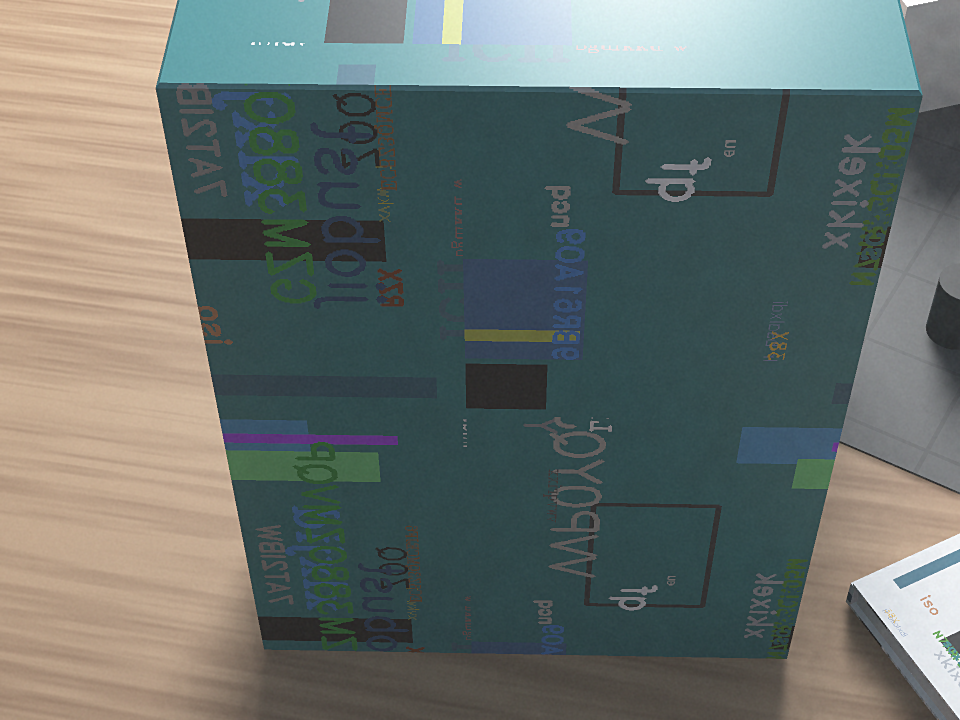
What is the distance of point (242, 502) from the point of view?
43.8 centimetres

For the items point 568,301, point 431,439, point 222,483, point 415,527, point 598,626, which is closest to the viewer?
point 568,301

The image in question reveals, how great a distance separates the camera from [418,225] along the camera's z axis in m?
0.36

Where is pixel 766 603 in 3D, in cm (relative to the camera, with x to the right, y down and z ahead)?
(8.1, 6.8, 46.7)

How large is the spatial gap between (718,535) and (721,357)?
7.1 cm

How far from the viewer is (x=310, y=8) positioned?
0.35 meters

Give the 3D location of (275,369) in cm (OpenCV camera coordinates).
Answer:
(-4.9, 0.2, 39.8)

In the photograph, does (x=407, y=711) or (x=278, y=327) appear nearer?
(x=278, y=327)

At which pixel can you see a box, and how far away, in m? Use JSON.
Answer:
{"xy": [534, 306], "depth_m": 0.380}

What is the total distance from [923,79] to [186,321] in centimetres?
29.6

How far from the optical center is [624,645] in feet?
1.59

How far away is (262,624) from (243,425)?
90 millimetres

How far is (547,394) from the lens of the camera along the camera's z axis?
1.321ft

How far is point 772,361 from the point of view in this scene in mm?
392

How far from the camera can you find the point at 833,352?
0.39 m

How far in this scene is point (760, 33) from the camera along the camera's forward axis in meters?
0.34

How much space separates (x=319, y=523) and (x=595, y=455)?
79 millimetres

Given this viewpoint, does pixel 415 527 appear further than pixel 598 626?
No
